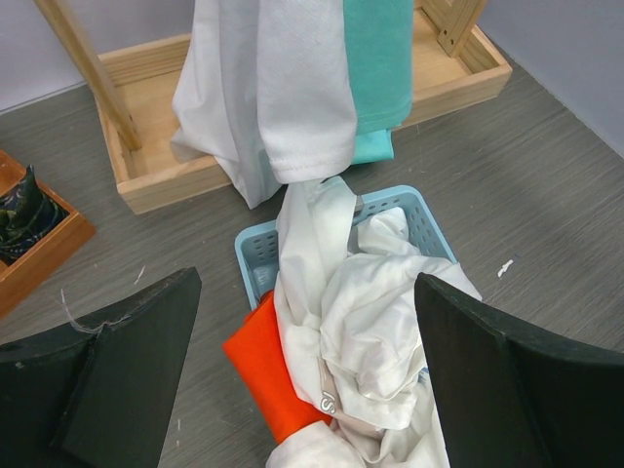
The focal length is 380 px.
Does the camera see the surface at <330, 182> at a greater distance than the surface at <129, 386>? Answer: Yes
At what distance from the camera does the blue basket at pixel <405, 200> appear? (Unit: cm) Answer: 43.1cm
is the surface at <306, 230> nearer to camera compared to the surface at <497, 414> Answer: No
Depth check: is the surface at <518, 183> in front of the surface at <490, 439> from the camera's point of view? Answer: No
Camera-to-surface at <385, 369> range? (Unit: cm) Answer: 28.5cm
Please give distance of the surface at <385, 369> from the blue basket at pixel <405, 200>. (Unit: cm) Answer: 20.8cm
